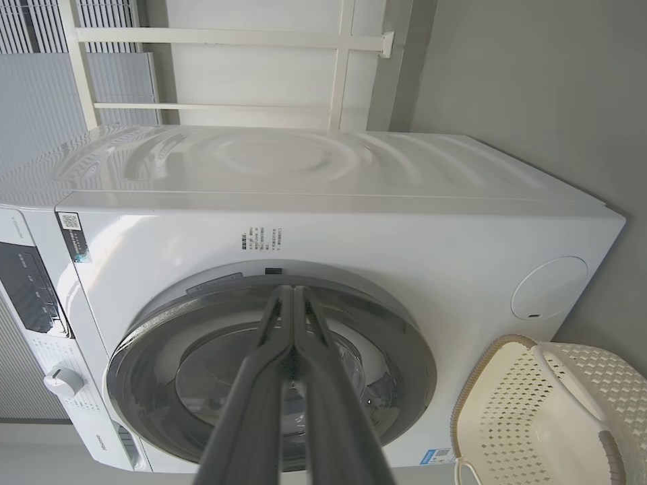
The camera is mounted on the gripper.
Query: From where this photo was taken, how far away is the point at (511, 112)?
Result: 61.7cm, roughly.
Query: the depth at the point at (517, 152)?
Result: 60.3cm, roughly.
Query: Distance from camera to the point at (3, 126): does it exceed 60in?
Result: Nope.
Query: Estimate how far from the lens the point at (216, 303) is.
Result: Maybe 34.2cm.
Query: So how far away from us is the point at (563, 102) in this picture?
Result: 51.7cm, roughly.
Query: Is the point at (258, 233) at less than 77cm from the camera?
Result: Yep.
